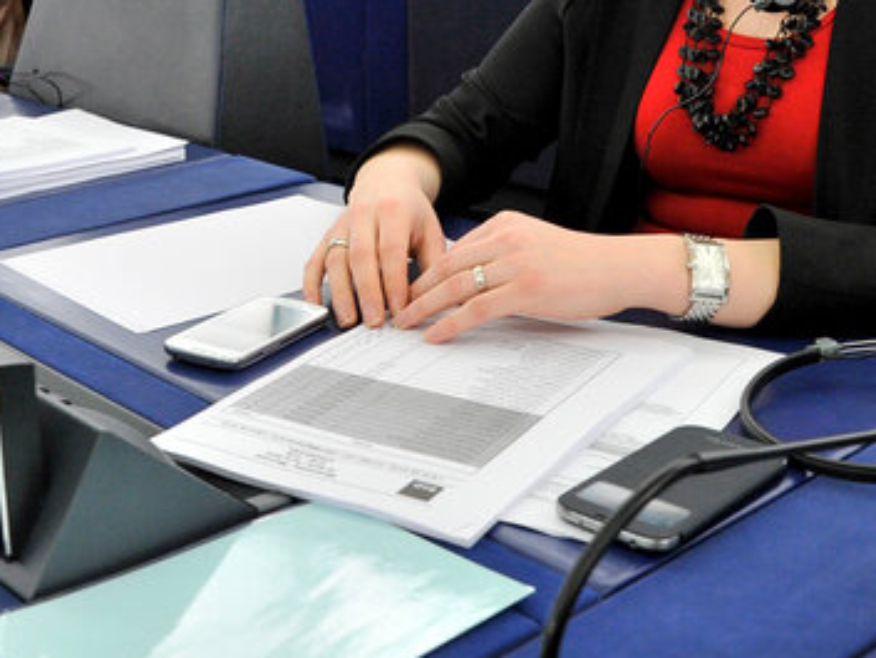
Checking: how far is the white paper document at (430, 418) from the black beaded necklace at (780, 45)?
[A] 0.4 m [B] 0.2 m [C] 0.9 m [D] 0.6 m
D
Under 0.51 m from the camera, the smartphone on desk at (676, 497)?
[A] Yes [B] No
B
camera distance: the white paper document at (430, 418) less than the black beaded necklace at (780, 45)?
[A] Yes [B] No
A
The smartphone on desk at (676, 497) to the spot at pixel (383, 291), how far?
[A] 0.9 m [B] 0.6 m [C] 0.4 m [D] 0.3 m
D
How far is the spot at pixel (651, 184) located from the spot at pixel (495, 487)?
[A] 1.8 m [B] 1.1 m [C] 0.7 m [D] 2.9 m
C
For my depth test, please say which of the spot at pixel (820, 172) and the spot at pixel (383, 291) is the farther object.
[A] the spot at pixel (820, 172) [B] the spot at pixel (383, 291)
A
